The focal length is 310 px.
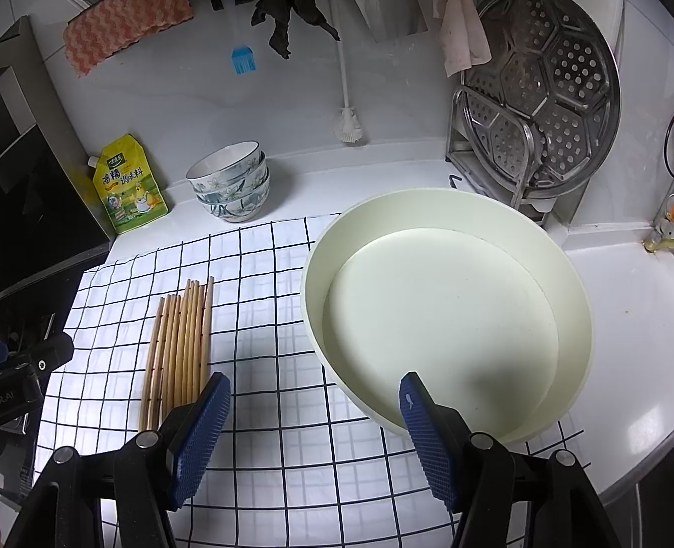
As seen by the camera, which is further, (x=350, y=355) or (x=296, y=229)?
(x=296, y=229)

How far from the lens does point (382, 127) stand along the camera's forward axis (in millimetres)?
497

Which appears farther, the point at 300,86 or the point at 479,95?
the point at 300,86

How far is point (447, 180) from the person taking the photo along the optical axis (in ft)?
1.631

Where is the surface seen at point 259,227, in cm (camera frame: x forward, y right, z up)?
(41.2, -10.6, 6.5)

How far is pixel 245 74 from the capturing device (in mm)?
392

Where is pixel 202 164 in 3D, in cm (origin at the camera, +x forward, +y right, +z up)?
(43.3, -20.7, 17.8)

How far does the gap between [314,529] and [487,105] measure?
56.2 centimetres

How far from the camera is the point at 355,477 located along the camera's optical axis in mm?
223

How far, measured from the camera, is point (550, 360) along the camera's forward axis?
0.250 metres

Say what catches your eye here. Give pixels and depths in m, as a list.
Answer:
- metal steamer rack (538, 100): 0.278 m
- wide cream basin (454, 317): 0.294 m

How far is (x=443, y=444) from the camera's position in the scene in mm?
72

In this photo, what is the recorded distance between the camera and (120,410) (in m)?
0.266

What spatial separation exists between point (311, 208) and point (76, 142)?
1.499 ft

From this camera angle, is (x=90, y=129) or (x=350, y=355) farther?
(x=90, y=129)

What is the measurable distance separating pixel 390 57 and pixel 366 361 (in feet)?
1.479

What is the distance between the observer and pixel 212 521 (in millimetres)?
193

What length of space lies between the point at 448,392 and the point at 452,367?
0.025 metres
